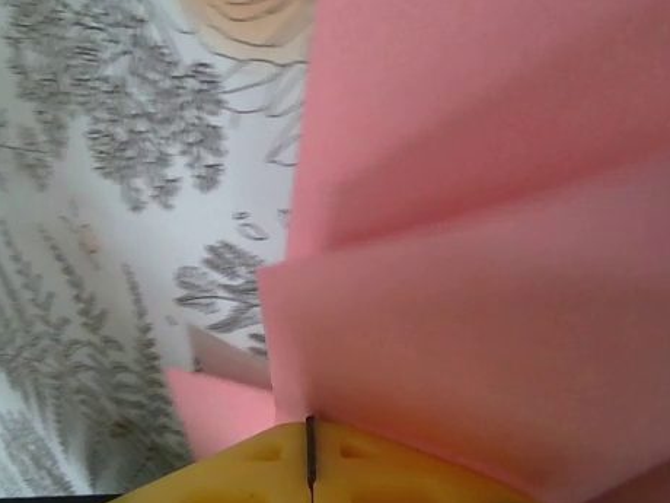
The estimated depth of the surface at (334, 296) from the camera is 8 cm.
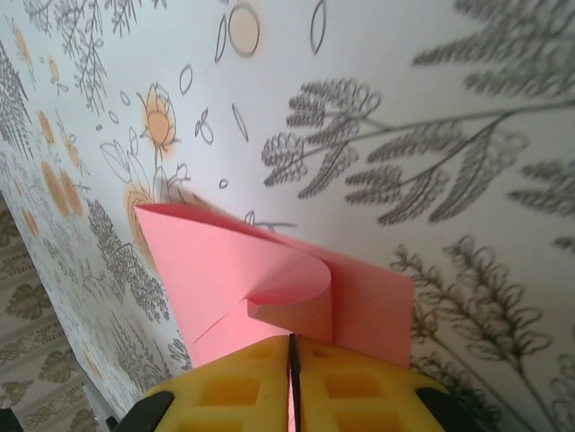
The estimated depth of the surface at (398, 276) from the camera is 6 cm.
